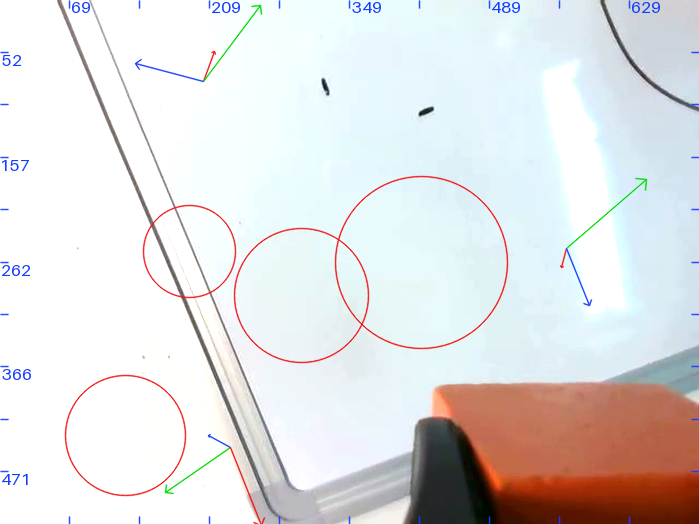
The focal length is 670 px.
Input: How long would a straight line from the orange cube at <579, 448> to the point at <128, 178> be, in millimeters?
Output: about 204 millimetres
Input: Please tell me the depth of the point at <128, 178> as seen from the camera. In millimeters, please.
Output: about 256 millimetres
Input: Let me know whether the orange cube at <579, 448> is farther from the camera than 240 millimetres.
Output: nope
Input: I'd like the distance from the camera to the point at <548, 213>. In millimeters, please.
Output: about 261 millimetres
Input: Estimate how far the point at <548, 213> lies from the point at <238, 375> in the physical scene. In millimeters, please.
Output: about 137 millimetres
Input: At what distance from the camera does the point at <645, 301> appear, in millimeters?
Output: about 268 millimetres
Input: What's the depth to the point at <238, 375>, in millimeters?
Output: about 267 millimetres
